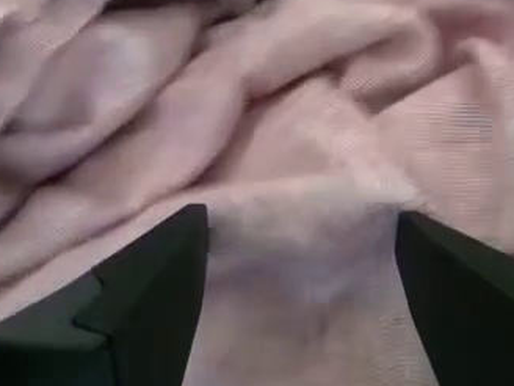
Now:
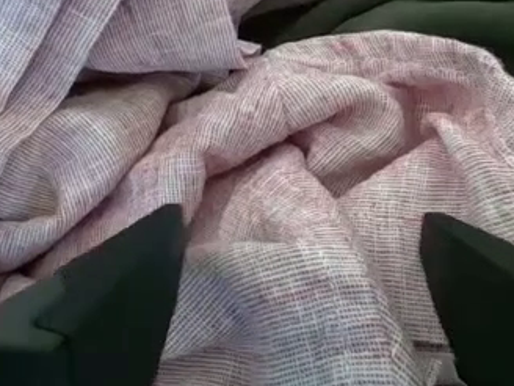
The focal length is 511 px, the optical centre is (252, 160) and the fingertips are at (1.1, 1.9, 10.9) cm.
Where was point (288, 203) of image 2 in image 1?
[323, 127]
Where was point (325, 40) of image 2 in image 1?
out of view
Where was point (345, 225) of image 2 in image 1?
[377, 147]
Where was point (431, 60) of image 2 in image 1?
out of view
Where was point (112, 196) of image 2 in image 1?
[143, 117]
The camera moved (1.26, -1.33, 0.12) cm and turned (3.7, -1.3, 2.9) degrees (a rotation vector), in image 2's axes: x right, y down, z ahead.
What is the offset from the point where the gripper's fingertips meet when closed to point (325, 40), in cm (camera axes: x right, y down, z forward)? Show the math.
Match in image 1: out of view, so can't triangulate
Depth ≈ 16.1 cm
Right of the camera = (x − centre x) × depth / focal length = (325 − 252) × 16.1 / 511 = 2.3 cm
Down from the camera = (y − centre y) × depth / focal length = (40 − 160) × 16.1 / 511 = -3.8 cm
Offset = (right, down, depth) − fingertips = (2.3, -3.8, 16.1) − (1.1, 1.9, 10.9) = (1.2, -5.7, 5.2) cm
Is that point where the fingertips would close? no
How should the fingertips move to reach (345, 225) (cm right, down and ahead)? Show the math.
Match in image 1: (377, 147)
Lens distortion: small
Corrected for the turn = (377, 147) rotated by (-3.7, 1.3, -2.9) degrees = (389, 173)
Parallax in y = 173 − 225 = -52 px
Pixels from centre = 173 − 160 = 13 px
Depth = (focal length × move down − pixels from centre × move ahead) / parallax = (511 × (-1.33) − 13 × 0.12) / (-52) = (-679.63 − 1.56) / (-52) = -681.19 / (-52) = 13.1 cm
Right of the camera = (x − centre x) × depth / focal length = (345 − 252) × 13.1 / 511 = 2.4 cm
Down from the camera = (y − centre y) × depth / focal length = (225 − 160) × 13.1 / 511 = 1.7 cm
Offset = (right, down, depth) − fingertips = (2.4, 1.7, 13.1) − (1.1, 1.9, 10.9) = (1.3, -0.2, 2.2) cm
Is that point where the fingertips would close? no
